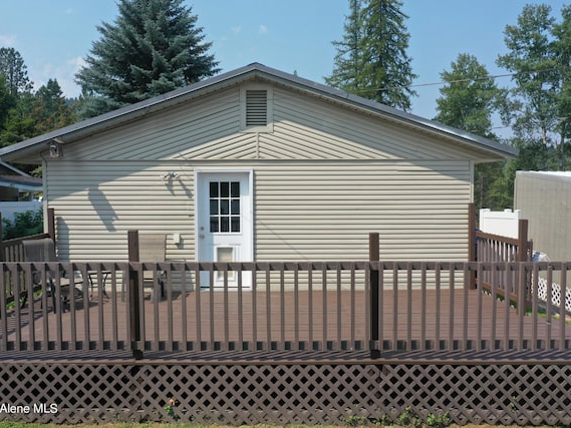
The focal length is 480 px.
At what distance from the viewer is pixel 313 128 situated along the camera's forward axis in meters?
7.14

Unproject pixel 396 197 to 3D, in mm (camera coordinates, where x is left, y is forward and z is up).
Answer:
(-1685, 7309, 243)

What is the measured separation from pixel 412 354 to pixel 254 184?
12.5 feet

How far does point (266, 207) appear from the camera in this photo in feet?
23.7

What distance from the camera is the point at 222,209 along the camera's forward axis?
723 cm

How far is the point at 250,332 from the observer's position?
4790 millimetres

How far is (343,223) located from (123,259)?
3370 millimetres

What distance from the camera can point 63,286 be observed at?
6.20 m

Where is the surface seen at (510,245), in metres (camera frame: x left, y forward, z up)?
(-2.94, 6.36, -0.41)

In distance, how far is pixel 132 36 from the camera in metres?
19.1

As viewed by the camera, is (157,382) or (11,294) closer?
(157,382)

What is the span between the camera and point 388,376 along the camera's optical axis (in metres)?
3.97

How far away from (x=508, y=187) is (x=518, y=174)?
66.7 feet

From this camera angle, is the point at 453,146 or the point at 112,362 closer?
the point at 112,362

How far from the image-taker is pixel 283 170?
720cm

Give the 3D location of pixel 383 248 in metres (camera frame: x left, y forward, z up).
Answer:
(-1.49, 7.31, -0.52)

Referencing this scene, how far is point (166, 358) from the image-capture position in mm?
4029

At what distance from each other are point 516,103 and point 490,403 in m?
31.2

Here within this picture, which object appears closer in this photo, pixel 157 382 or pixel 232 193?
pixel 157 382

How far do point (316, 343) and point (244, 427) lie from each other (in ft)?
2.88

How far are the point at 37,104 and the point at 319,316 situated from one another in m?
54.6
